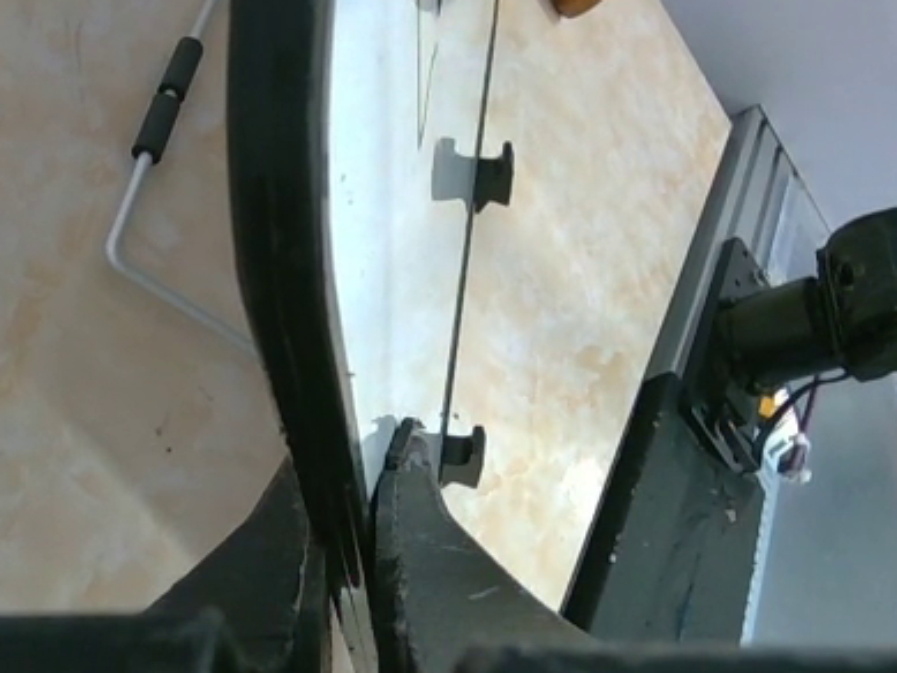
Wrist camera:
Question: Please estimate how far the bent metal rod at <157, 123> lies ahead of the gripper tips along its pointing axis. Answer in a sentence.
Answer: Depth-wise, along the approach, the bent metal rod at <157, 123> lies in front of the fingers by 18.5 centimeters.

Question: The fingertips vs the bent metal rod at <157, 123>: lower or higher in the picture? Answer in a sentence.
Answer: The fingertips are lower in the picture.

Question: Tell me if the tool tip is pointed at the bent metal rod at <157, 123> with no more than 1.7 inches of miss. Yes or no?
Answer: No.

